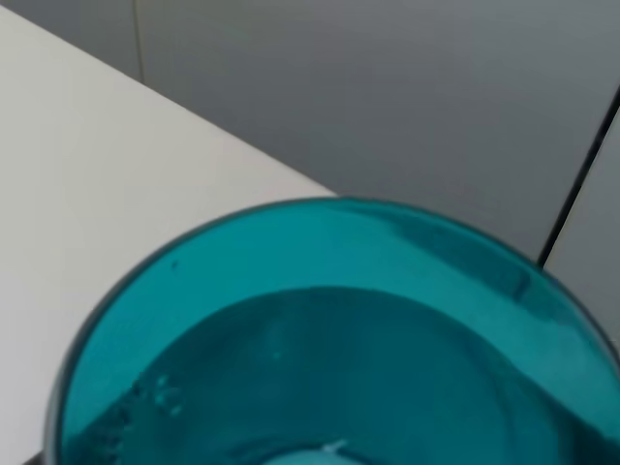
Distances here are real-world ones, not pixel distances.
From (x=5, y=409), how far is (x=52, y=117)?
0.548ft

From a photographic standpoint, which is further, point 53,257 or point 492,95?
point 492,95

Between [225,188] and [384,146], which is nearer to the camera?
[225,188]

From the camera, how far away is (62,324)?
22.6 cm

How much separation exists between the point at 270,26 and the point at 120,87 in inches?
5.26

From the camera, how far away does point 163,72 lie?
0.520m

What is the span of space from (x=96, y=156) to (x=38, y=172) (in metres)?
0.028

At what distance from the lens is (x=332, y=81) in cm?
42.1

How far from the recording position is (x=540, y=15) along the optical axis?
316 millimetres

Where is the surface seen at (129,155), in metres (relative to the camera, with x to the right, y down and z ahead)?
(-0.092, -0.039, 0.298)

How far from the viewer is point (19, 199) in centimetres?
26.8

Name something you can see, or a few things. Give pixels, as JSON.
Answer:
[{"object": "cup", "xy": [320, 339]}]

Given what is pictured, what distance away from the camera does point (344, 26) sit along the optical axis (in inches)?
15.36

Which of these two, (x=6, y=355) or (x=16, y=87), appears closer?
(x=6, y=355)

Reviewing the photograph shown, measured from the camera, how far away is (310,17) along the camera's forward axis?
0.402 m

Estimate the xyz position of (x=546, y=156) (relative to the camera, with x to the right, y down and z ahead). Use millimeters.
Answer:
(142, -47, 360)

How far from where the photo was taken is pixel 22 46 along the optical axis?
1.169 ft

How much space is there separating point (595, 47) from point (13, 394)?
1.015 feet
